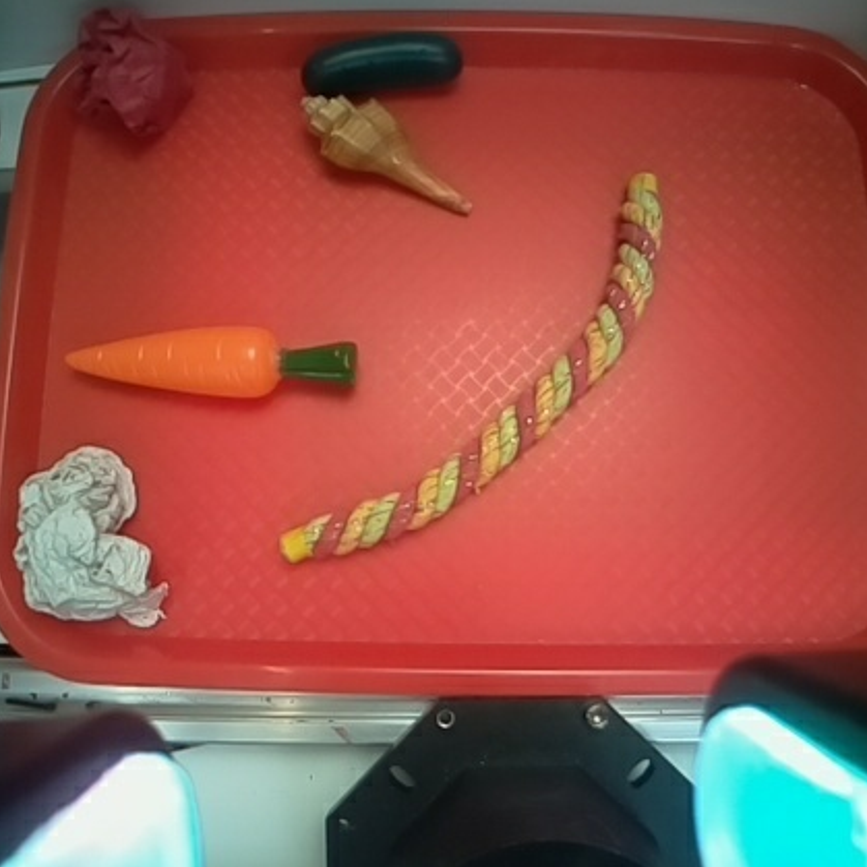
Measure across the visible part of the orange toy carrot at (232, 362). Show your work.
Actual span ~ 12.4 cm
Opposite edges: (67, 362), (356, 362)
Apparent span = 356 - 67 = 289 px
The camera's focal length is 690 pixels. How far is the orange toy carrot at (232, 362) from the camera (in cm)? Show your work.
Depth = focal length * actual span / apparent span = 690 * 12.4 / 289 = 29.6 cm
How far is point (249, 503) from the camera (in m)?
0.287
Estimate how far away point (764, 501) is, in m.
0.288
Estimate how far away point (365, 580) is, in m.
0.283
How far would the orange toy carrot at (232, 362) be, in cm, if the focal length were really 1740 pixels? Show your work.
Depth = focal length * actual span / apparent span = 1740 * 12.4 / 289 = 74.7 cm
